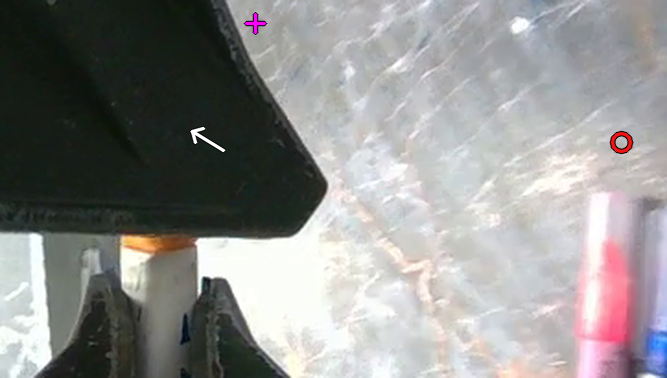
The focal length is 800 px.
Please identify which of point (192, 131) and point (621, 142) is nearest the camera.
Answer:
point (192, 131)
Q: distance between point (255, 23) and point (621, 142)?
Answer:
15.6 cm
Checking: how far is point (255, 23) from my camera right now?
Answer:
32.9 cm
